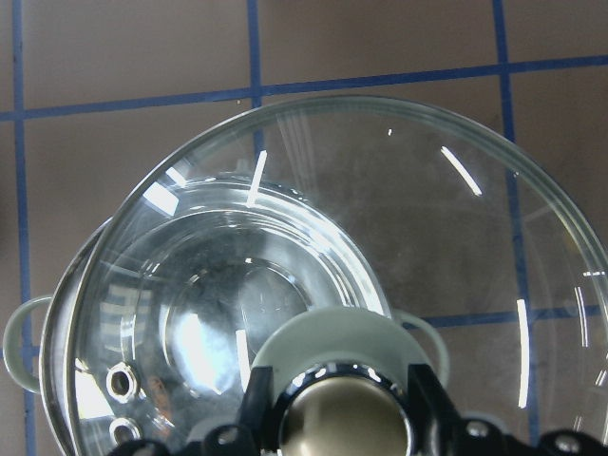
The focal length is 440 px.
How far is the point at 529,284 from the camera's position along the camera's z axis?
41.2cm

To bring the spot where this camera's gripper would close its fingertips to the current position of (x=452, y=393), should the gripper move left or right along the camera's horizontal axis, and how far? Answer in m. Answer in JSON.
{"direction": "right", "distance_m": 0.123}

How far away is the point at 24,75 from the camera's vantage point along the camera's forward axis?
44.5 cm

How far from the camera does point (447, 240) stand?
414 millimetres

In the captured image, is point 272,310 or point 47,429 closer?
point 272,310

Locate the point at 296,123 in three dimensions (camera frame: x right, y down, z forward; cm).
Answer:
(-0.6, -4.9, 21.0)

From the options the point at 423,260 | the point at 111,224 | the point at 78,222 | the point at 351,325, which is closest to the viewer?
the point at 351,325

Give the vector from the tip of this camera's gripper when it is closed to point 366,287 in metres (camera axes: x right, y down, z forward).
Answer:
(0.024, -0.022, 0.111)

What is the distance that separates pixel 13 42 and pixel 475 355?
55.6cm

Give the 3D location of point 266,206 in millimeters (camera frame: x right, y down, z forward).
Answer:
(-25, -11, 249)

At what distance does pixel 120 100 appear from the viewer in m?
0.44

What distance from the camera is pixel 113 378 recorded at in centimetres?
20.9

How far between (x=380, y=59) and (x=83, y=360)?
0.37m

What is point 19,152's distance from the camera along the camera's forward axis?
0.44 metres

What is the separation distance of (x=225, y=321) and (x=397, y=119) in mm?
158

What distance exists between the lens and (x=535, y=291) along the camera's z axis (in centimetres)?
41.2

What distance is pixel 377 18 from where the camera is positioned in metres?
0.43

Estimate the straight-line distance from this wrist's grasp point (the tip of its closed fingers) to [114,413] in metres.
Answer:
0.12

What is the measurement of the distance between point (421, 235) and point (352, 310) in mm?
203

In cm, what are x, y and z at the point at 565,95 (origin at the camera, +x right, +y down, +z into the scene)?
(24.7, -12.5, 42.1)

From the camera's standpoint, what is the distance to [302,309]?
0.29 m

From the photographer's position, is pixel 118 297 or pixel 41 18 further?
pixel 41 18

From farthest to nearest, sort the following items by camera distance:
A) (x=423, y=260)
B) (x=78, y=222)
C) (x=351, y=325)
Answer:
(x=78, y=222) > (x=423, y=260) > (x=351, y=325)

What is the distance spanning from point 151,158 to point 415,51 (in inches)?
11.04

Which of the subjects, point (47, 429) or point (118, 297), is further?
point (47, 429)

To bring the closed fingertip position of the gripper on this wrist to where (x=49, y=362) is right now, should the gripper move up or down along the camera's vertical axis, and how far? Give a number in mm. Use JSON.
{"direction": "down", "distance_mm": 39}

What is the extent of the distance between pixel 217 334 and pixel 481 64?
0.35 m
